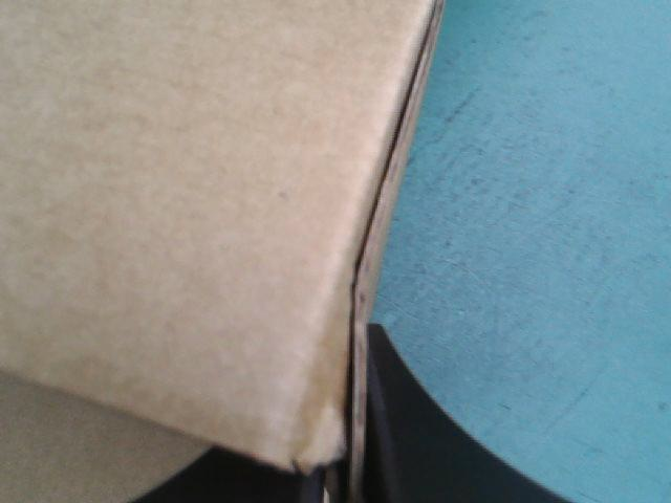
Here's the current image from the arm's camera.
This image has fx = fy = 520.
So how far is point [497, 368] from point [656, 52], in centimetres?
Around 21.8 centimetres.
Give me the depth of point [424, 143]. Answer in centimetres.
Around 29.5 centimetres.
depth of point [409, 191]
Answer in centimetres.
Around 28.5 centimetres.
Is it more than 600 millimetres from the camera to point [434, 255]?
No.
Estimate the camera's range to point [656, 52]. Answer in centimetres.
Around 31.5 centimetres.
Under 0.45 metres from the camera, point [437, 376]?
Yes.
